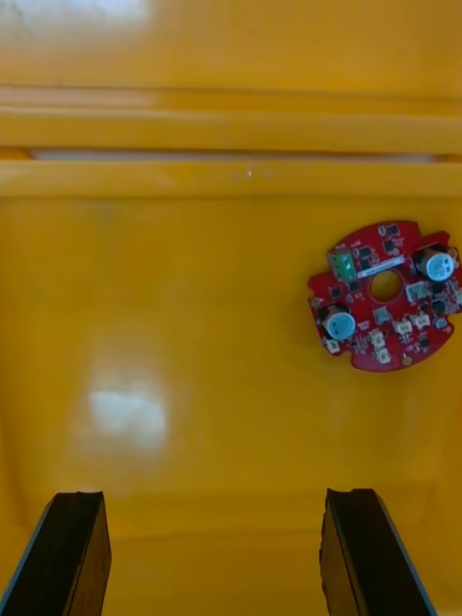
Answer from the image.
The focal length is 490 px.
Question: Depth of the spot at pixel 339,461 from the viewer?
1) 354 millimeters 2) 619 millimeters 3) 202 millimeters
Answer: 1) 354 millimeters

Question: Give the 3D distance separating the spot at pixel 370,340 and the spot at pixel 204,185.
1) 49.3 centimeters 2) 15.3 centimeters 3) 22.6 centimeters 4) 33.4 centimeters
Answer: 2) 15.3 centimeters

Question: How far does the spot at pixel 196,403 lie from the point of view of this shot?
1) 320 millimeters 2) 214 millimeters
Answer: 1) 320 millimeters

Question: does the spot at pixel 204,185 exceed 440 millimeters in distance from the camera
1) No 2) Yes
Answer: 1) No

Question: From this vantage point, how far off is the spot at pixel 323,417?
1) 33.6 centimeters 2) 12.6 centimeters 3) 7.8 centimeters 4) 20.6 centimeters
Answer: 1) 33.6 centimeters

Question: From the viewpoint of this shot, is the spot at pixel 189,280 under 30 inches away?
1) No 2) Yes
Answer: 2) Yes

